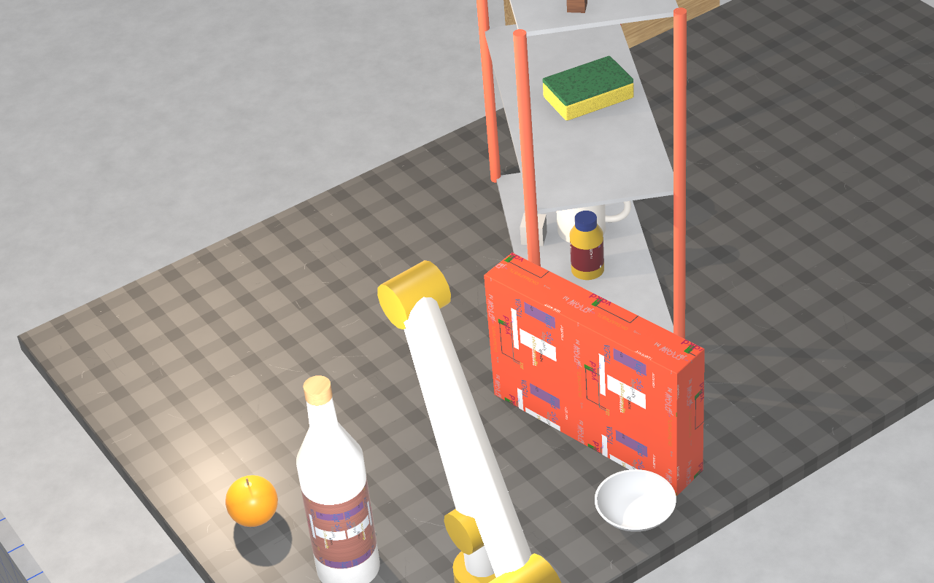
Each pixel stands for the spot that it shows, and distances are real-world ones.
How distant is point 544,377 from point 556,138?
311mm

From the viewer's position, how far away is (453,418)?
191.3cm

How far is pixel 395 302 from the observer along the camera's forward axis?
1.983 meters

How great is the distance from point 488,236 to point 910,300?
59.5 cm

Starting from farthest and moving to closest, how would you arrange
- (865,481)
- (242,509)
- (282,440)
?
(865,481), (282,440), (242,509)

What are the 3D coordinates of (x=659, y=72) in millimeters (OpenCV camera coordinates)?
(303, -345, 2980)

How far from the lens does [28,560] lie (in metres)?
2.105

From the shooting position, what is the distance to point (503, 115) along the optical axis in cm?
292.4

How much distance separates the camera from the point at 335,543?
217.4 centimetres

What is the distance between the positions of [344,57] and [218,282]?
212.8 centimetres

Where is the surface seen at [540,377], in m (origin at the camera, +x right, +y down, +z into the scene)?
(0.092, 0.108, 2.364)

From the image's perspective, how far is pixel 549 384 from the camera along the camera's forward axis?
2359mm

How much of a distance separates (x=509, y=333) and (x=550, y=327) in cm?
8.3

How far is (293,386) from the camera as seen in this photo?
249.9cm

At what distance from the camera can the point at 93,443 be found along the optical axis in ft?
12.311

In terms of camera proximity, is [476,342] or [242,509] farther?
[476,342]

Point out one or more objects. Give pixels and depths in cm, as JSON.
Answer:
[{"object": "box", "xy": [596, 371], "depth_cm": 227.4}, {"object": "bottle", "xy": [587, 246], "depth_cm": 256.9}]

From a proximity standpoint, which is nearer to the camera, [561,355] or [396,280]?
[396,280]
